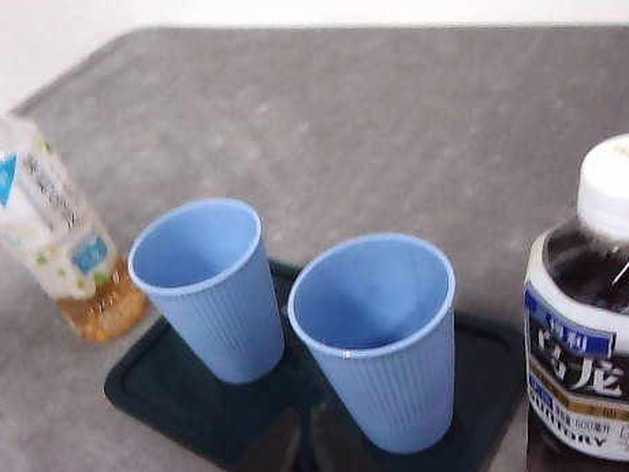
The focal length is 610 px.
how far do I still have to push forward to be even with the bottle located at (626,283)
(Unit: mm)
67 mm
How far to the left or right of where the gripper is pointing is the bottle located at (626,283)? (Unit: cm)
9.5 cm to the right
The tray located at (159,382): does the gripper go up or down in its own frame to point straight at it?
Down
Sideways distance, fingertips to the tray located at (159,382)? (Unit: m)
0.101 m to the left
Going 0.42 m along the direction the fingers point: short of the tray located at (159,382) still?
No
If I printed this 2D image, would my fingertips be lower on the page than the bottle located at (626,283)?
Yes
